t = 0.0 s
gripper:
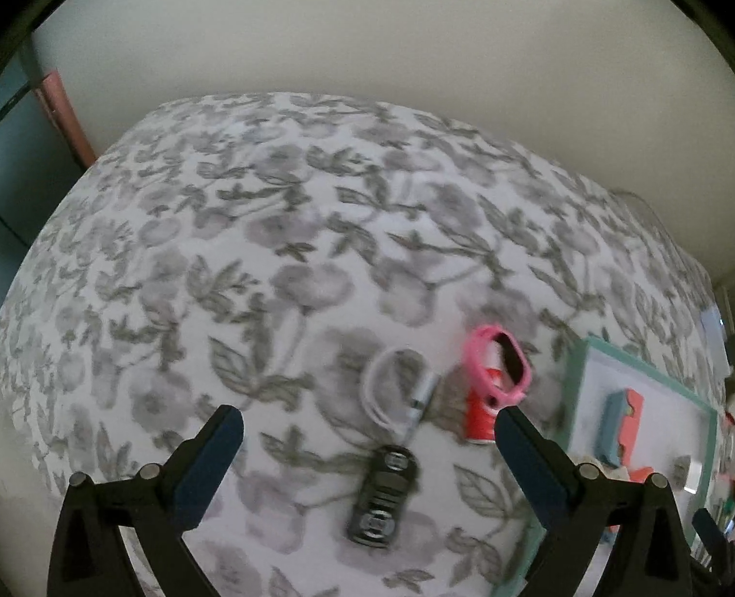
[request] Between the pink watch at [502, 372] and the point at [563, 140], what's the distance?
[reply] 0.393 meters
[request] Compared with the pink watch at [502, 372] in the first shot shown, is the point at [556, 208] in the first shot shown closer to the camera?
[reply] no
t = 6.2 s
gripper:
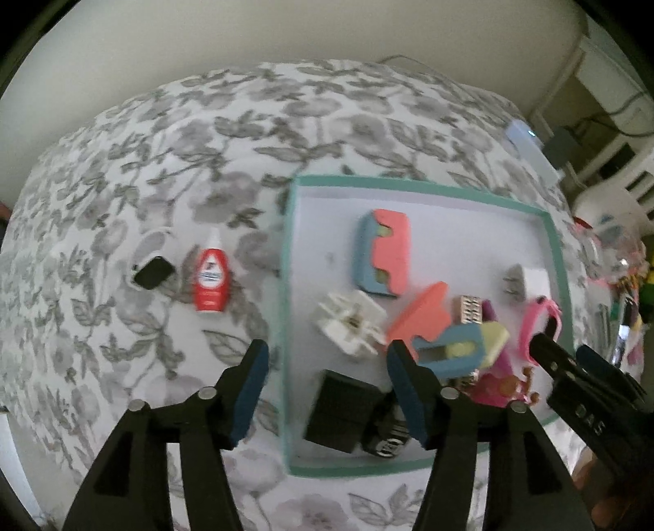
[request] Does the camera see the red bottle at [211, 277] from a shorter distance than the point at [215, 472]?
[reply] no
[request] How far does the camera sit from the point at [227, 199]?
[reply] 0.223 meters
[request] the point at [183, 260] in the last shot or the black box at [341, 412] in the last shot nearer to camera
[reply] the black box at [341, 412] in the last shot
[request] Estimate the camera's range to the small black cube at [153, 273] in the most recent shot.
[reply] 0.184 meters
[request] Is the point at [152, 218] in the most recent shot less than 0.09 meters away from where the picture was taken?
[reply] no
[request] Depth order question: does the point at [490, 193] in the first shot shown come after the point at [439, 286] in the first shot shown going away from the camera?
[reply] yes
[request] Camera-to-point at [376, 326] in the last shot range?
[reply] 0.152 meters
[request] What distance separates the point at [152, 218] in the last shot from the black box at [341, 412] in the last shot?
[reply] 0.260 meters
